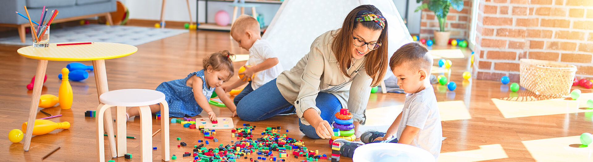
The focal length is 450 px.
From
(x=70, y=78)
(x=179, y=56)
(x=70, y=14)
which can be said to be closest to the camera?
(x=70, y=78)

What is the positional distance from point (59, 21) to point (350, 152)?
4215 mm

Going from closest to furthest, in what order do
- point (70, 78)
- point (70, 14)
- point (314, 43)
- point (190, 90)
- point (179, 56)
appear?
point (314, 43), point (190, 90), point (70, 78), point (179, 56), point (70, 14)

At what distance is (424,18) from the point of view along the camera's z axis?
213 inches

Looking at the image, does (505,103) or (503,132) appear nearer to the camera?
(503,132)

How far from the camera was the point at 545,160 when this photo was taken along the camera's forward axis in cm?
177

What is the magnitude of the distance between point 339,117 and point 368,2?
1.01 meters

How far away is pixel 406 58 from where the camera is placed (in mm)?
1478

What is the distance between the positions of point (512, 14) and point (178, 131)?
2.43 metres

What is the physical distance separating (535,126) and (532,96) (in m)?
0.72

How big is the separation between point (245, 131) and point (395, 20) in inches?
44.7

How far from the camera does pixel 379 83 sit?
6.01ft

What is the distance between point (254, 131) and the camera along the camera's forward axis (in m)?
2.04

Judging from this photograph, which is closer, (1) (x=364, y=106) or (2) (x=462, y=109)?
(1) (x=364, y=106)

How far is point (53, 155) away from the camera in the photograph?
1.66m

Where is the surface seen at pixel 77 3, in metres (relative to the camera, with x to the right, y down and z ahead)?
(-2.46, -0.87, 5.06)

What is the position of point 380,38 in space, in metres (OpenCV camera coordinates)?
(0.31, -0.15, 1.64)

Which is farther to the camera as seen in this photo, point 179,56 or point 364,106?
point 179,56

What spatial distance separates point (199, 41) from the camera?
4957 mm

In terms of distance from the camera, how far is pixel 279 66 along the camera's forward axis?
2686mm

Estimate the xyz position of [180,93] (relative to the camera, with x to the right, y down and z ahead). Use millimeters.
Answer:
(-590, 61, 2291)

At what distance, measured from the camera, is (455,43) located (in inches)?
201

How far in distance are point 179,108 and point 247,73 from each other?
437 mm
